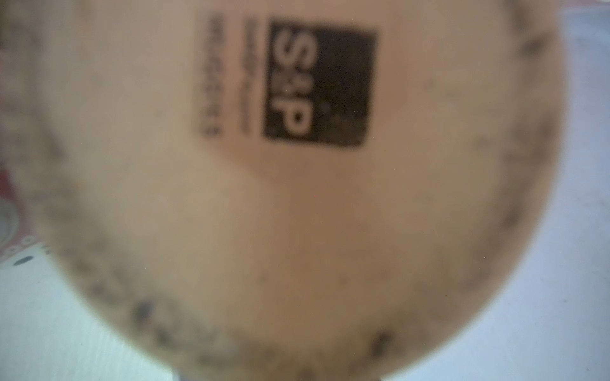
Q1. If you measured straight from point (550, 329) to point (472, 182) with a ruler, what would you get?
A) 6.1cm B) 8.9cm C) 19.2cm D) 13.1cm
A1. B) 8.9cm

Q2. what is distance of point (472, 182) to the camera
A) 20.7cm B) 12.1cm
A2. B) 12.1cm

Q3. Range to point (431, 357)?
A) 11.7cm B) 23.3cm
A3. A) 11.7cm

